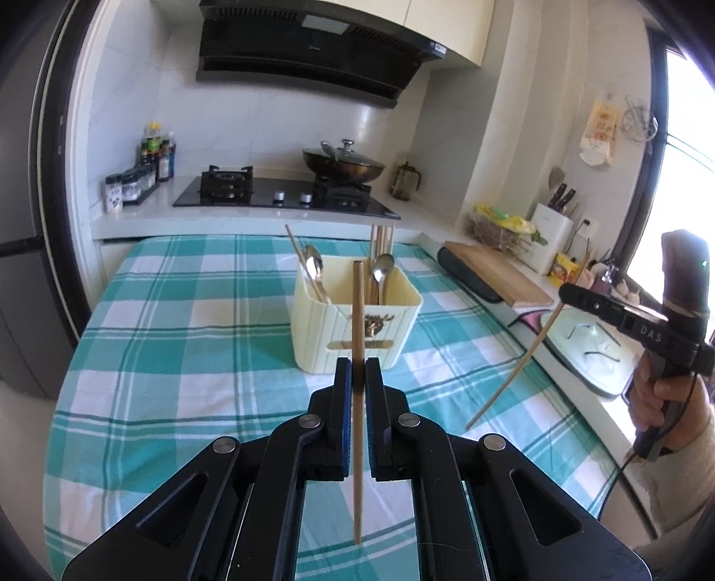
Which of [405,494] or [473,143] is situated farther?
[473,143]

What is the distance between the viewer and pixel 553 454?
1.009ft

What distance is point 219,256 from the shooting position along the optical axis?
58.0 cm

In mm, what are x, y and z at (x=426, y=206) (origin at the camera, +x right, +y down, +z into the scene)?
(325, -411, 1190)

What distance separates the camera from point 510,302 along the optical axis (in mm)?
567

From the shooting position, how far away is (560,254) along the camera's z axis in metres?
0.831

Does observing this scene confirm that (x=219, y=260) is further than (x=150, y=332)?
Yes

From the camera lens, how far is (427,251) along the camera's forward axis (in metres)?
0.856

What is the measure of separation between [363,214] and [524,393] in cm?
70.7

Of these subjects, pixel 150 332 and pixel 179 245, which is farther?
pixel 179 245

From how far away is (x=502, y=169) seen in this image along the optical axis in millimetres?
942

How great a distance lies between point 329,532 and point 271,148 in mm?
1286

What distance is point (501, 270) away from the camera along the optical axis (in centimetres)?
70.2

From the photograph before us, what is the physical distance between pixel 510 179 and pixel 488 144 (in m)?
0.187

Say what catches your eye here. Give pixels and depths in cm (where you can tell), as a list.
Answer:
- lidded wok (343, 162): 83.1 cm
- gas stove (285, 194)
- cream utensil holder (317, 326): 33.1 cm
- green checked tablecloth (178, 340): 35.7 cm

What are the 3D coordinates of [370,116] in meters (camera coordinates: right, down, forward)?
(0.072, -0.853, 1.116)

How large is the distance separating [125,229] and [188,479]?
784 mm

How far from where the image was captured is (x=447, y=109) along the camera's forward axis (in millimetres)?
983
